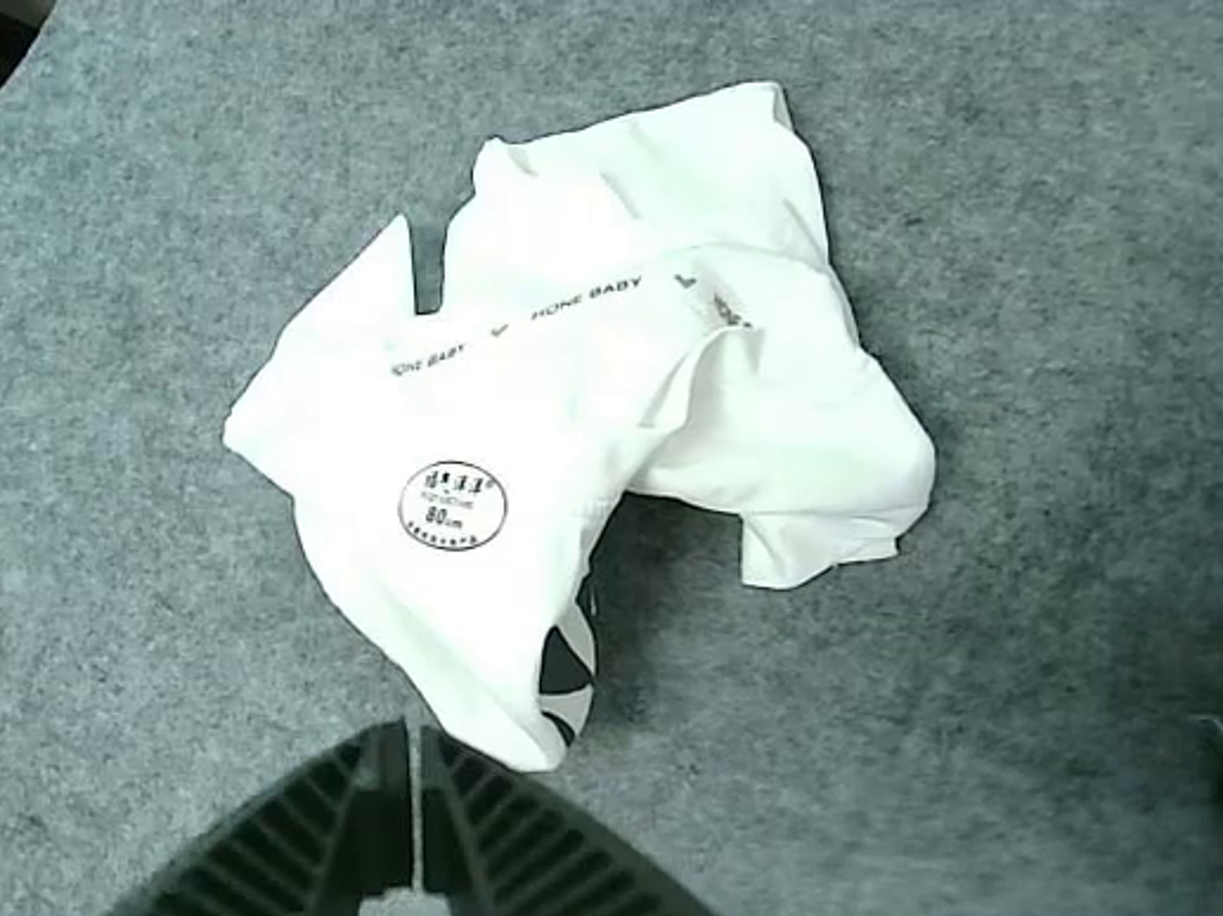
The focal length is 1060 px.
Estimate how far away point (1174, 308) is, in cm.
29.0
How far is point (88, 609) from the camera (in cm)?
35.5
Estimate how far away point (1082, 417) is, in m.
0.291
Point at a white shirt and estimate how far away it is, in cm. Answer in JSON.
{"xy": [578, 401], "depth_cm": 25.4}
